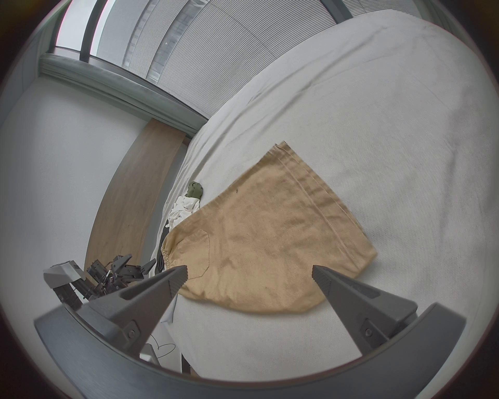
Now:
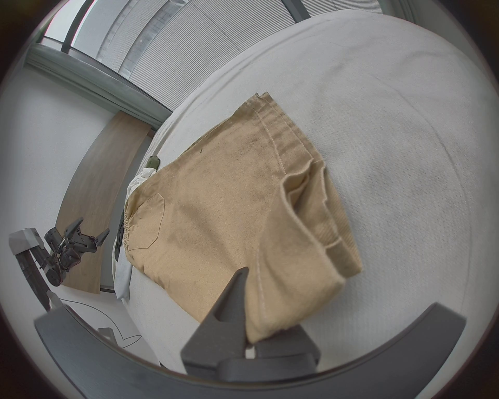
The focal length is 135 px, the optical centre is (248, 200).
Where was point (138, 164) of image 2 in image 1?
[174, 175]
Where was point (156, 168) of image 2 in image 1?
[199, 198]
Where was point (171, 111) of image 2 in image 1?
[205, 119]
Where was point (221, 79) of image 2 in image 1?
[269, 95]
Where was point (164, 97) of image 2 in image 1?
[197, 104]
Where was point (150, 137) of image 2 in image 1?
[185, 146]
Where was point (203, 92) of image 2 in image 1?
[246, 108]
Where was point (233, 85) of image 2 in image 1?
[297, 116]
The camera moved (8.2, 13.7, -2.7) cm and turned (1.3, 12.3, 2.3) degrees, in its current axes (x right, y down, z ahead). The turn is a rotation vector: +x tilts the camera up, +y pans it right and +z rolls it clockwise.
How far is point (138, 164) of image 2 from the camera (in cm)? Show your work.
Same point in image 1: (174, 175)
Lens distortion: too large to triangulate
Depth by eye: about 96.8 cm
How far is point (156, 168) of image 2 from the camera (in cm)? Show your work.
Same point in image 1: (199, 198)
Lens distortion: too large to triangulate
Depth by eye: about 46.3 cm
